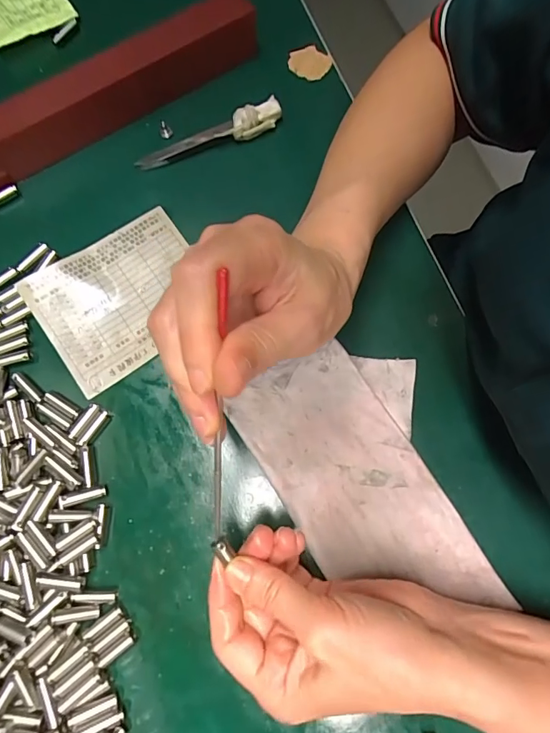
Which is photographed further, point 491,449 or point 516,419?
point 491,449

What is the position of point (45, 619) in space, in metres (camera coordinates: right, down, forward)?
(-0.125, 0.138, 0.250)

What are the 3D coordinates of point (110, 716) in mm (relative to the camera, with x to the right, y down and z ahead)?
(-88, 188, 247)

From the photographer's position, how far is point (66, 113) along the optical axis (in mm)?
298

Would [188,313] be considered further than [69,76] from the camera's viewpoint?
No

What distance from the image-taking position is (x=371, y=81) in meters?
0.287

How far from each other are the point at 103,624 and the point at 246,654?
0.095m

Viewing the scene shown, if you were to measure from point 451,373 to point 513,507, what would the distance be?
8.8 centimetres

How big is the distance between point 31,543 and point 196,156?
269 millimetres

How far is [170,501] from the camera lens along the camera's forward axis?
0.905 ft

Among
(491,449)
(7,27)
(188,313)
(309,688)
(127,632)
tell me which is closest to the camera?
(188,313)

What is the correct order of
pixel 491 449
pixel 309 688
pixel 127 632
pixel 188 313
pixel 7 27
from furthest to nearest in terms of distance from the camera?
pixel 7 27 > pixel 491 449 > pixel 127 632 > pixel 309 688 > pixel 188 313

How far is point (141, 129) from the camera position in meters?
0.322

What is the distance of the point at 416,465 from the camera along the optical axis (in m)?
0.276

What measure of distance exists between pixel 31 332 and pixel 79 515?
0.396 feet

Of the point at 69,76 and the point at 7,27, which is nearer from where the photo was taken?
the point at 69,76

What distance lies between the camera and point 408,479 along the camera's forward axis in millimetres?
276

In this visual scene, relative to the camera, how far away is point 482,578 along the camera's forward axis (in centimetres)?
26.6

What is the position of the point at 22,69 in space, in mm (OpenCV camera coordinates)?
(-189, -222, 334)

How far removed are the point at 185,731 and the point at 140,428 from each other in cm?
17.0

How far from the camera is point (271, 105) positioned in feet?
1.028

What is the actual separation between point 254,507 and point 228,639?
0.257 feet

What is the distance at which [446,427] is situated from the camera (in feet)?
0.940
